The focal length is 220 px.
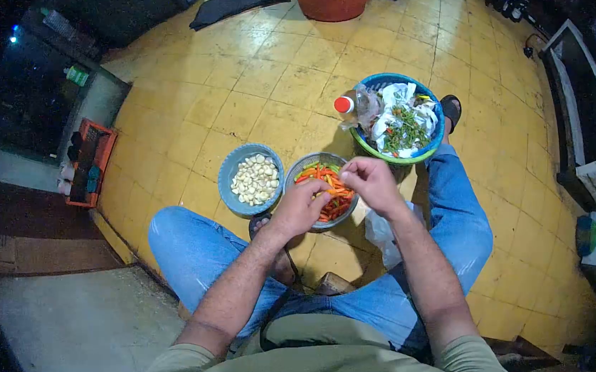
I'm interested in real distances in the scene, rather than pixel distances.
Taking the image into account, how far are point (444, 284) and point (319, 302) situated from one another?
0.27 meters

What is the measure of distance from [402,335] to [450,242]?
0.22 metres

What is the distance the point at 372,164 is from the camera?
352 mm

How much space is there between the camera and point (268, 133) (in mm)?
849

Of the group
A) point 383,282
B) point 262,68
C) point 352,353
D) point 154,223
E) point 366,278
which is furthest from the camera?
point 262,68

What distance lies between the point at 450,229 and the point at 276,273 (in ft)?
1.55

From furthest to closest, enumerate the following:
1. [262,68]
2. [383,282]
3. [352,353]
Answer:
[262,68]
[383,282]
[352,353]

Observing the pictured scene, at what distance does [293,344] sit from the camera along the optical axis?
26.9 centimetres

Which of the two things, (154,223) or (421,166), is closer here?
(154,223)

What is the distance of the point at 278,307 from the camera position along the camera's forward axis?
0.41 metres

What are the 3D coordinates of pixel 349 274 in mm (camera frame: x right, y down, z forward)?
(176, 304, 698)

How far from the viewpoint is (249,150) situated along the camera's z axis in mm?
744

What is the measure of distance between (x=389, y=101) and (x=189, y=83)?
1.01 meters

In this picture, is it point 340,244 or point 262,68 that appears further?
point 262,68

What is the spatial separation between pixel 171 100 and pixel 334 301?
1219 mm

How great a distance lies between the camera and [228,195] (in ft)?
2.44

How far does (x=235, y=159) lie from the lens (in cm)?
75.1

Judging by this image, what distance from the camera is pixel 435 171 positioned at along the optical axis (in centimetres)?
53.8

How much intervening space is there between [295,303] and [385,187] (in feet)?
1.04

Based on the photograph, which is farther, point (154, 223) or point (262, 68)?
point (262, 68)

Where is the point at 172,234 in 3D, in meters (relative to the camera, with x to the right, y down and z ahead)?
(-0.237, 0.089, 0.356)

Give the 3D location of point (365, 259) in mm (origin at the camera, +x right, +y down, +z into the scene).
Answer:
(230, 253, 700)

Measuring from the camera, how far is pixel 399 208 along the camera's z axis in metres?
0.33
